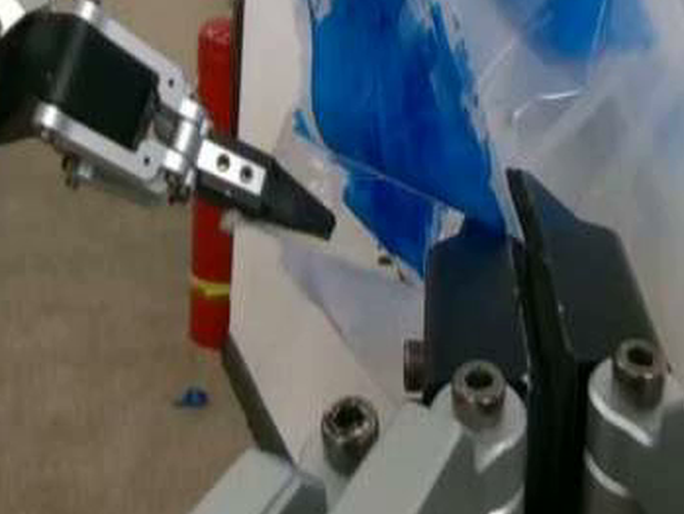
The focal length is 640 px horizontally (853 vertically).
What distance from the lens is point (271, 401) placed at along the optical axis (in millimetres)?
957

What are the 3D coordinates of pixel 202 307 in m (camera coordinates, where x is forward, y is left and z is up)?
(1.181, 0.240, -0.065)

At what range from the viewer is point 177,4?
6.708 ft

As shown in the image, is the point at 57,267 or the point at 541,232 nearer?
the point at 541,232

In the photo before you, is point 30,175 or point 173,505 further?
point 30,175

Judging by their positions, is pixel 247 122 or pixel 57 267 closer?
pixel 247 122

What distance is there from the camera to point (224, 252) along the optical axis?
114.6 cm

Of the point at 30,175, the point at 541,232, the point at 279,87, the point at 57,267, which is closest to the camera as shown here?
the point at 541,232

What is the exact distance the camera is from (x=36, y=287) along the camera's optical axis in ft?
4.272

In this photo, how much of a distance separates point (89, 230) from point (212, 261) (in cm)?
53.0

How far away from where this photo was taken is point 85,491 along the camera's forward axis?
34.77 inches

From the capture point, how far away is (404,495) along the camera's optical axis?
0.073 meters

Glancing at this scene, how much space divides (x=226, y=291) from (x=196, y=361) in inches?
4.09

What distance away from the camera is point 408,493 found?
7.3 centimetres

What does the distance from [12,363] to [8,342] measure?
0.193 ft

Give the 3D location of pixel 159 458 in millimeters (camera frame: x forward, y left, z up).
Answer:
(948, 249, -209)

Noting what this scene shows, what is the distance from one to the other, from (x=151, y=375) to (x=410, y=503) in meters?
1.091

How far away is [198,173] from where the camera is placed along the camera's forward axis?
27.0 centimetres

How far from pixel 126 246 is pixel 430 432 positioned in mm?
1511

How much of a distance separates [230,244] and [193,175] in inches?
34.78

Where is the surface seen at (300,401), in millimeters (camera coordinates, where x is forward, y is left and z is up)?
(851, 50, -139)

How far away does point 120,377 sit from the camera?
3.586ft

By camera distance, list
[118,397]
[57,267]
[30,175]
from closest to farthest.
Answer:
[118,397], [57,267], [30,175]
